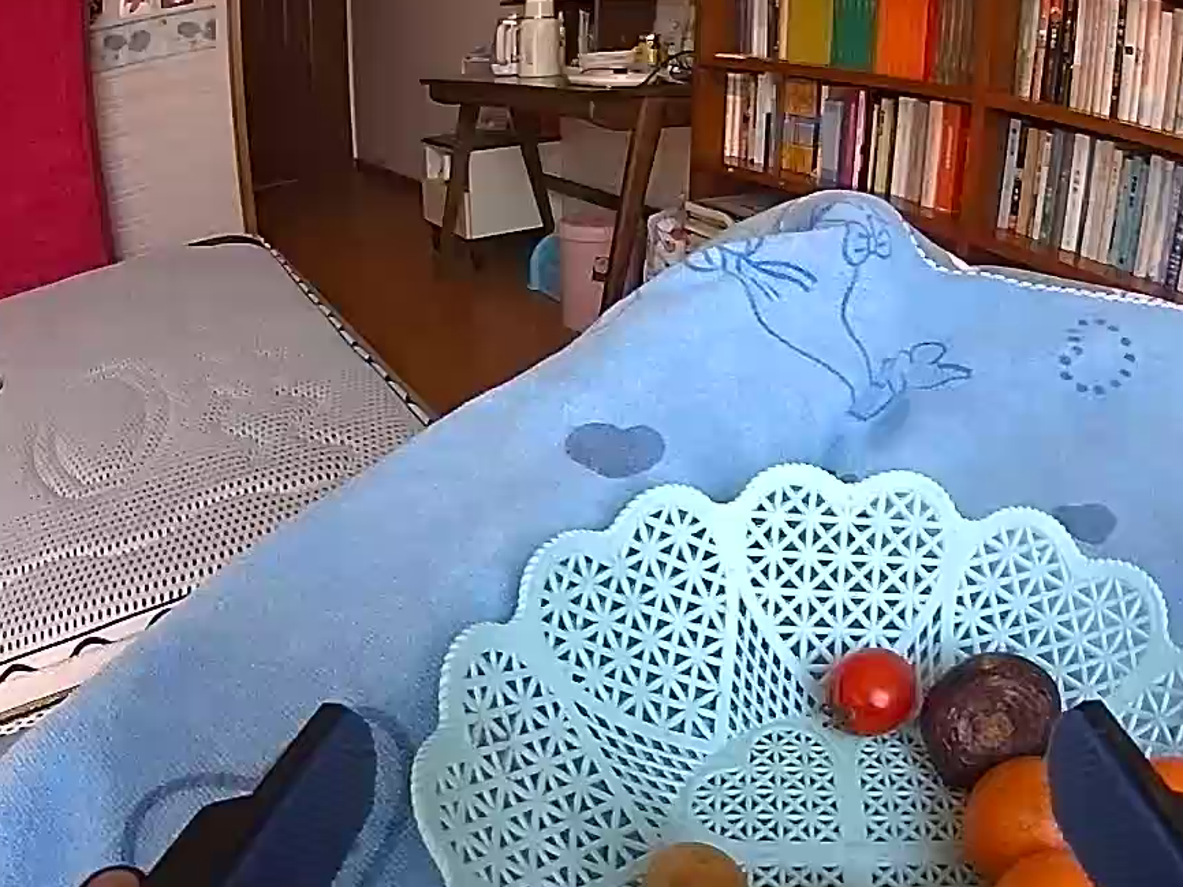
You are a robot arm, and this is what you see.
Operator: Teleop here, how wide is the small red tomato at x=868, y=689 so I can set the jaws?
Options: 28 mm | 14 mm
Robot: 28 mm
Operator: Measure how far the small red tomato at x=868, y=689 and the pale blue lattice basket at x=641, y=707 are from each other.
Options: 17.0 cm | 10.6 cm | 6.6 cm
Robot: 6.6 cm
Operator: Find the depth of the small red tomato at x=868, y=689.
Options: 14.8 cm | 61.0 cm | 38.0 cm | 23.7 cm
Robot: 23.7 cm
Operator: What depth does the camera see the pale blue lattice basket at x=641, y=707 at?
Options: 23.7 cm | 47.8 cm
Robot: 23.7 cm
